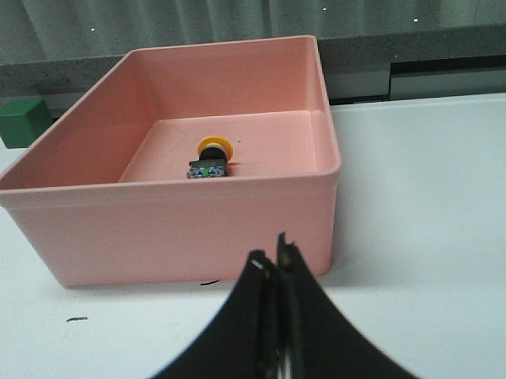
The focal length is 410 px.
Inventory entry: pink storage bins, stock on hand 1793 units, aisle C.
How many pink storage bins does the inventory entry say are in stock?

The entry lists 1793 units in stock.

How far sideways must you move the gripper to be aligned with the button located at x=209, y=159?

6.4 cm to the left.

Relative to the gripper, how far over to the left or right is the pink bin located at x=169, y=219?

7.1 cm to the left.

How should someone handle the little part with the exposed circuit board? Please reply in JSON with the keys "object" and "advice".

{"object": "small part with a yellow top and an exposed circuit board", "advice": "Hold it by the yellow top or the edges, avoid touching the exposed electronics, and set it down gently."}

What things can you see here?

I can see a pink bin, a small part with a yellow top and a circuit board, a green block-like object, a white tabletop and the dark tips of a gripper.

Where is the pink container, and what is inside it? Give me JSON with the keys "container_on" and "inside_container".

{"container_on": "white tabletop", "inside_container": "small part with a yellow top and a circuit board"}

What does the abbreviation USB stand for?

Universal Serial Bus

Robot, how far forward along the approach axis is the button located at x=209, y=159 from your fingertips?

About 30.1 cm.

